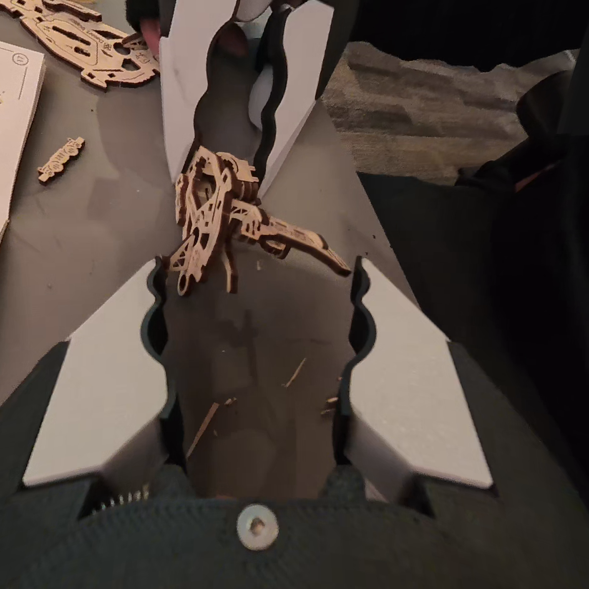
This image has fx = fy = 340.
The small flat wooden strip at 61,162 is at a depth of 148 mm.
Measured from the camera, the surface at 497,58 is 333 mm away.
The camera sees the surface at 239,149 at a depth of 215 mm.
